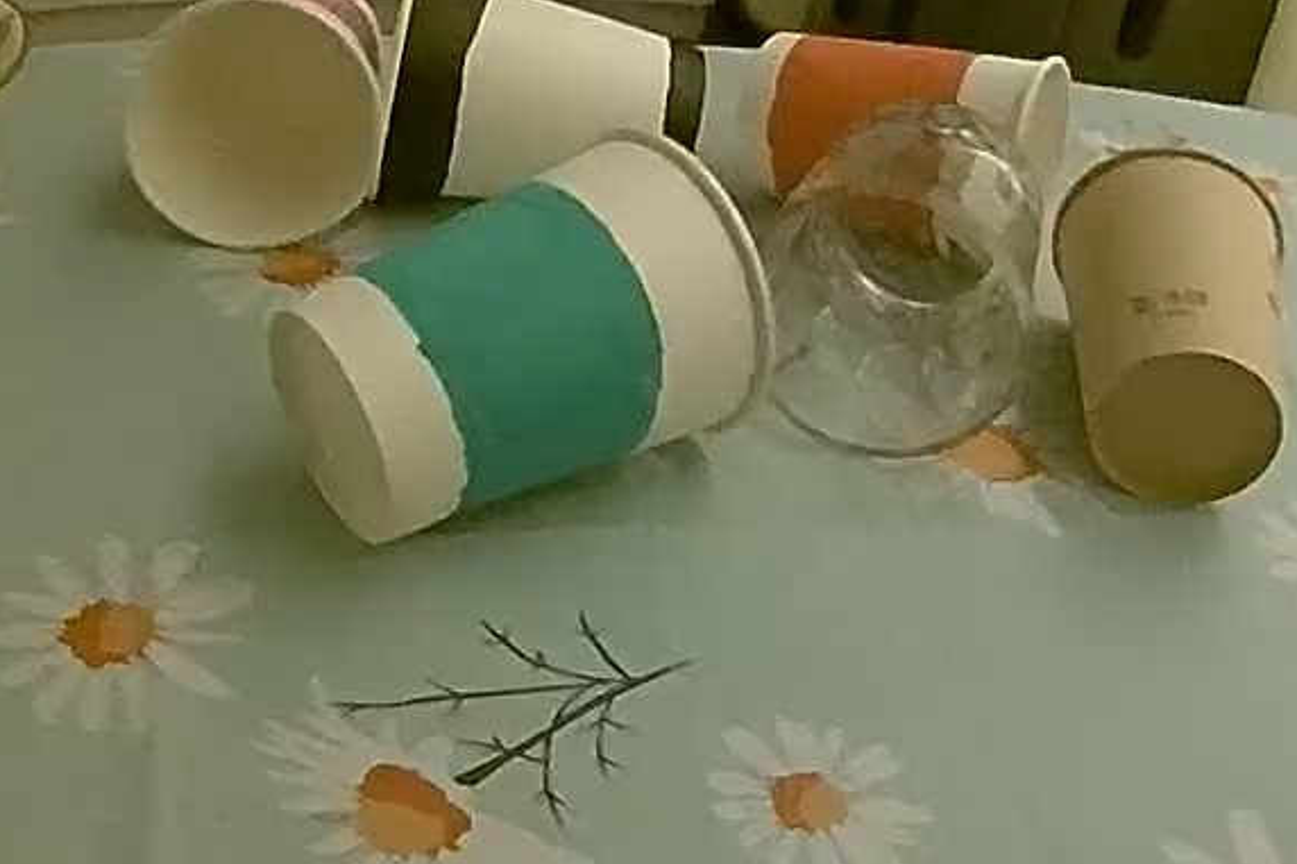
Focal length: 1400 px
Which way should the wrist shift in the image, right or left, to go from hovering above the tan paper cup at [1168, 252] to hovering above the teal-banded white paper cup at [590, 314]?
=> left
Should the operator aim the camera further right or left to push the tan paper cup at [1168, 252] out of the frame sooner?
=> left
